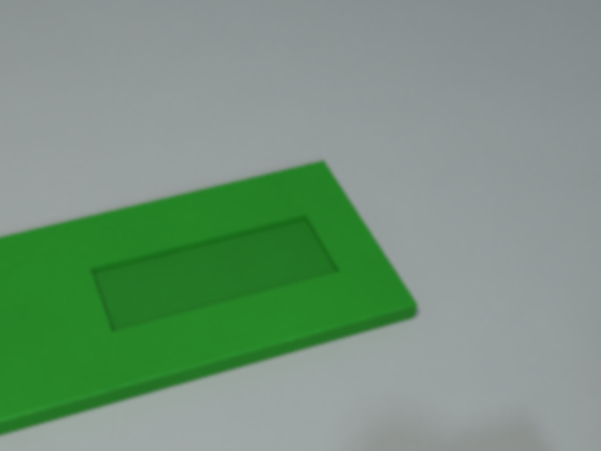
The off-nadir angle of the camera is 46 degrees.
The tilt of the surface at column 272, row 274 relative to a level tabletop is 1 degree.
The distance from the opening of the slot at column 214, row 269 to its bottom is 0.3 centimeters.
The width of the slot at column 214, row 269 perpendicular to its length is 3.1 centimeters.
